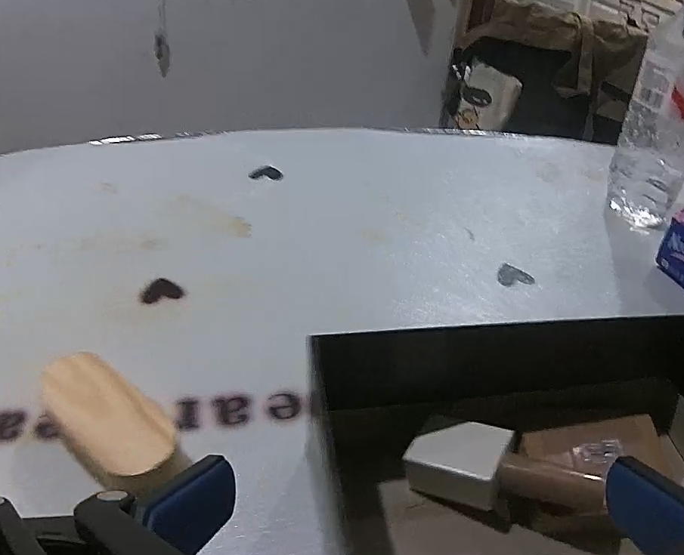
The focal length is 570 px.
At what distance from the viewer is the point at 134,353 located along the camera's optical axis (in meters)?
0.296

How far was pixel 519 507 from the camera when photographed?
0.740ft

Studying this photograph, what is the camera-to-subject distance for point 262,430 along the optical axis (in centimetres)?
26.0

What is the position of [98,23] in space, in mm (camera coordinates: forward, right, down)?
(931, -475, -486)

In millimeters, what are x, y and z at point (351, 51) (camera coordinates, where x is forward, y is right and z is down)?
(1056, 9, -446)

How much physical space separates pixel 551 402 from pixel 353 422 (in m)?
0.097

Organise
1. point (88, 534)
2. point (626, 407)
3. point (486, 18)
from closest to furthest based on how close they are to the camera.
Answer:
point (88, 534) < point (626, 407) < point (486, 18)

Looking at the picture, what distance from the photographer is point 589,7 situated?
2.152m

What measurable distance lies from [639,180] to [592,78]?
28.87 inches

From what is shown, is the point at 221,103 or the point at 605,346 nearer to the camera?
the point at 605,346

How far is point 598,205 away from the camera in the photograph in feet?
1.572

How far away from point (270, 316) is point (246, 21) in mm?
846

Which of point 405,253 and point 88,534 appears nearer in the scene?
point 88,534

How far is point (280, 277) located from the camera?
0.358 meters

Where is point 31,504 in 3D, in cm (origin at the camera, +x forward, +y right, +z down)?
(21.3, -14.5, 9.7)

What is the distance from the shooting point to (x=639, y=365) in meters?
0.254

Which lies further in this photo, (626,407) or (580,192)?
(580,192)

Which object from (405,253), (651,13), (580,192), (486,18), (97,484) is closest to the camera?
(97,484)

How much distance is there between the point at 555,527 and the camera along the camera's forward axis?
0.210 metres

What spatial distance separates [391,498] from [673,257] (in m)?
0.300

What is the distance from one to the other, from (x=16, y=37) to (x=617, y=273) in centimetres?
109.9

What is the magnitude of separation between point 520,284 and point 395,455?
17.4 cm

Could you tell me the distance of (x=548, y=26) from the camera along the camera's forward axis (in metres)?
0.988
